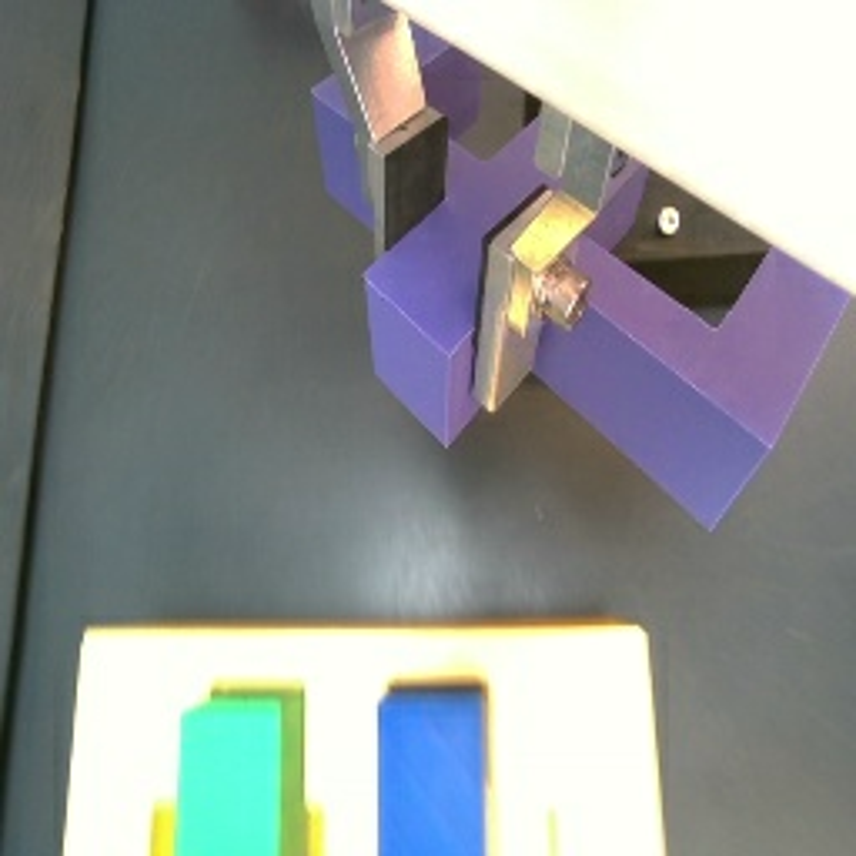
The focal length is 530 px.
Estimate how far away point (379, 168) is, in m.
0.141
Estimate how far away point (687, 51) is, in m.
0.060
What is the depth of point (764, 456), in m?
0.124
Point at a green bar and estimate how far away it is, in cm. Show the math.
Location: (229, 774)
Endpoints: (182, 777), (279, 777)
Apparent span = 279 - 182 = 97 px
Real span: about 3.5 cm
Depth = focal length * real span / apparent span = 530 * 3.5 / 97 = 19.1 cm
